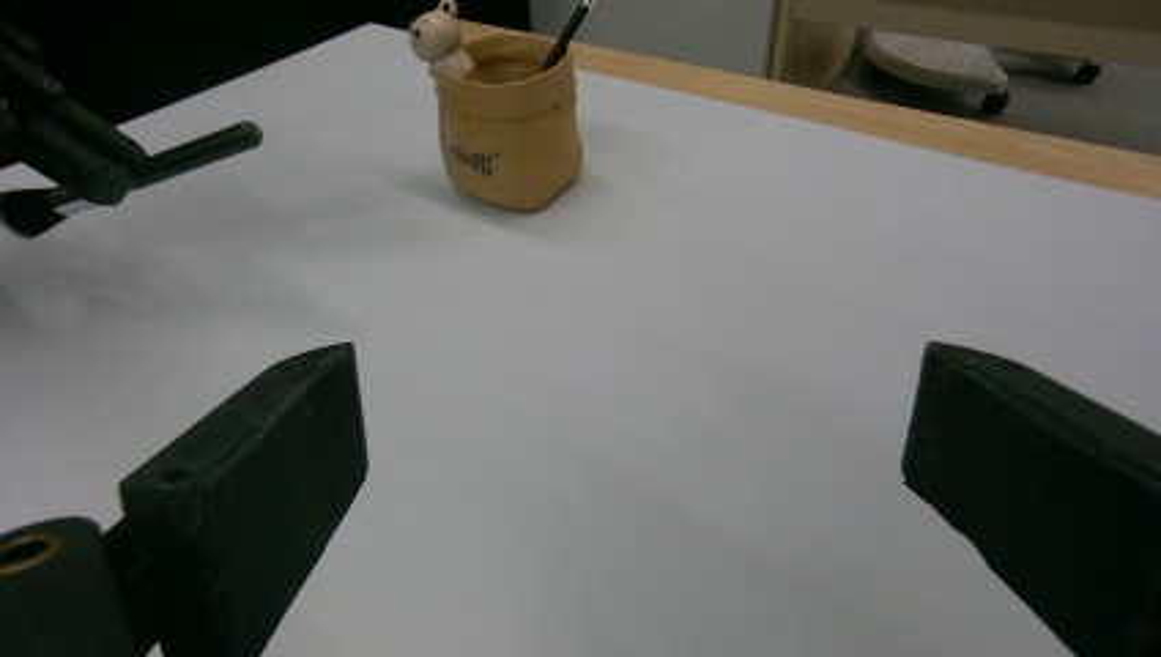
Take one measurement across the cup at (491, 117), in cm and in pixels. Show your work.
Actual size ≈ 7.8 cm
Opposite edges: (438, 123), (577, 110)
Size in pixels = √((577 - 438)² + (123 - 110)²) = 140 px
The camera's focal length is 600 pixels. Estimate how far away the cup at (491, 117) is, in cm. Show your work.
Depth = focal length × actual size / size in pixels = 600 × 7.8 / 140 = 33.4 cm
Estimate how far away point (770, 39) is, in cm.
137.8
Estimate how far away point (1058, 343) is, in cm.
24.8
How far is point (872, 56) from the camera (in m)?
1.714
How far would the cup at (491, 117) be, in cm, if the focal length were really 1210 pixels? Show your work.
Depth = focal length × actual size / size in pixels = 1210 × 7.8 / 140 = 67.4 cm
